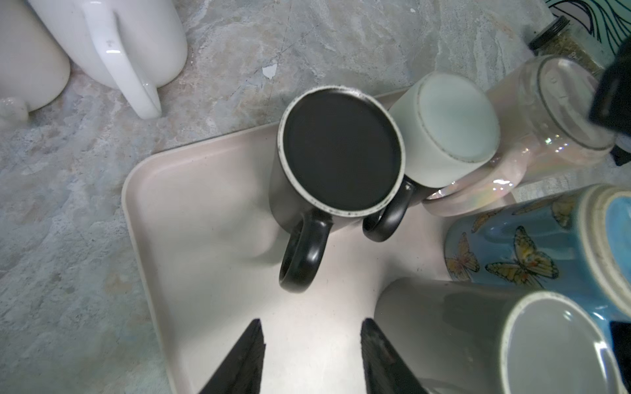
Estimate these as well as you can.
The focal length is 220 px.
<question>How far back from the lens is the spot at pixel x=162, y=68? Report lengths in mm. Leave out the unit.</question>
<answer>194</answer>
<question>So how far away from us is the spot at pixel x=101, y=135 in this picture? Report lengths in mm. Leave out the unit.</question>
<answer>194</answer>
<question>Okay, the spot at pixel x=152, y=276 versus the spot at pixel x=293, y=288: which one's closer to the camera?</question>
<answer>spot at pixel x=293, y=288</answer>
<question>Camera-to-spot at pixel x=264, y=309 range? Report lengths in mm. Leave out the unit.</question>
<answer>186</answer>
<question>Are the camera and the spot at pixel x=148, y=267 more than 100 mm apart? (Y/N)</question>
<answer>Y</answer>
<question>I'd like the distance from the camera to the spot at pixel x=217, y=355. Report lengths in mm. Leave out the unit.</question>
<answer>171</answer>
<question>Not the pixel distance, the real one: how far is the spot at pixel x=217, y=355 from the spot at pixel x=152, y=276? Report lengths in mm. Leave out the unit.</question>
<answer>76</answer>
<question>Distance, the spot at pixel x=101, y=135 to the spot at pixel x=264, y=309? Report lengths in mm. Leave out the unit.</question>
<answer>201</answer>
